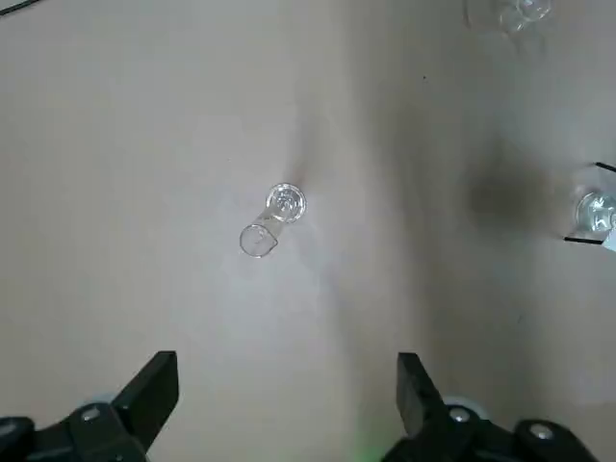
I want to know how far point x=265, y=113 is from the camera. It's about 0.535 m away.
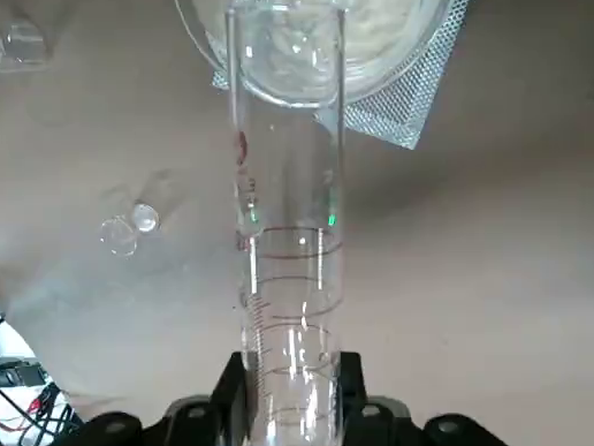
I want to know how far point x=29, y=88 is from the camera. It's about 0.448 m away.
